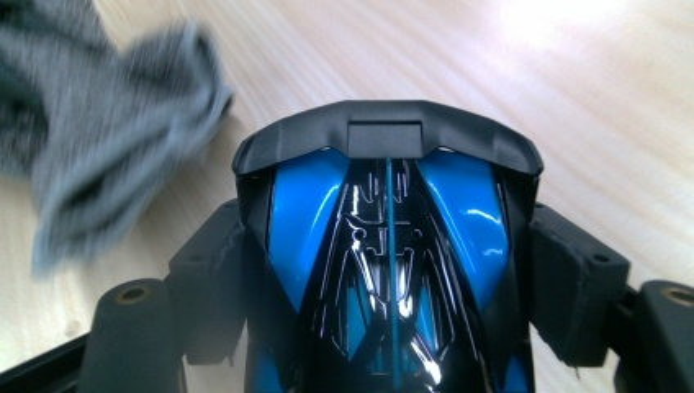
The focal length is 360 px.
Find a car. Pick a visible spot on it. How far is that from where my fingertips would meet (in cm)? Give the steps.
Where the fingertips would meet: at (374, 216), depth ≈ 11.2 cm
Car: at (303, 203), depth ≈ 7.5 cm
Ahead = object depth - fingertip depth = 7.5 - 11.2 = -3.7 cm
Right of the fingertips ≈ -1.8 cm
Down from the fingertips ≈ -0.5 cm
Straight-line distance = sqrt(ahead^2 + right^2 + down^2) = sqrt((-3.7)^2 + (-1.8)^2 + (-0.5)^2) = 4.1 cm
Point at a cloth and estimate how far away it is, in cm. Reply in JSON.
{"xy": [105, 123], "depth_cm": 14.2}
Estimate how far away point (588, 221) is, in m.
0.150
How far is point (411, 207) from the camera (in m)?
0.074
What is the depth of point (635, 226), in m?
0.147
